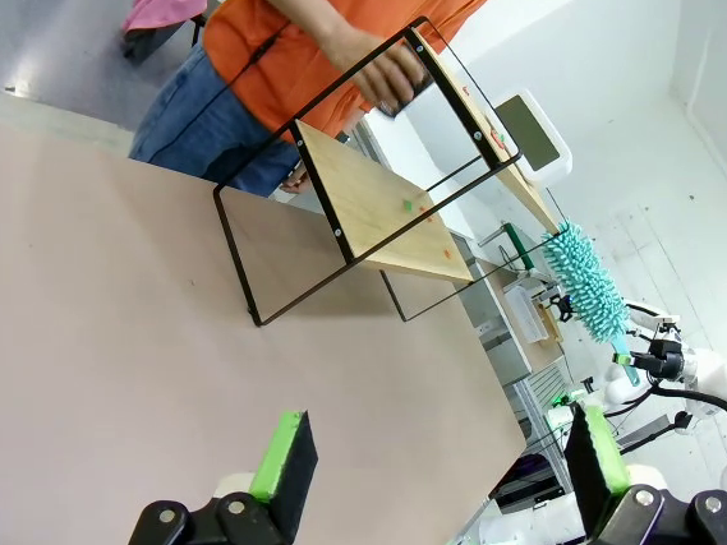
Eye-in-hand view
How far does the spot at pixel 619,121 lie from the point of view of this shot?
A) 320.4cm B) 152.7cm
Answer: A)
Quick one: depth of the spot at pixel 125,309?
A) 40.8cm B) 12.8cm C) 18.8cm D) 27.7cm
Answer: A)
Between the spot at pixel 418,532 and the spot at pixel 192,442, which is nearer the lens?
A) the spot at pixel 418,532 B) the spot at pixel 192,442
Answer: B)
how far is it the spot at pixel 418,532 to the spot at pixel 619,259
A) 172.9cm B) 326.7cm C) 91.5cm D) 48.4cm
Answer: B)
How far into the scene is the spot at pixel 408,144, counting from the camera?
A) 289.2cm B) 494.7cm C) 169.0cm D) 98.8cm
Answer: C)
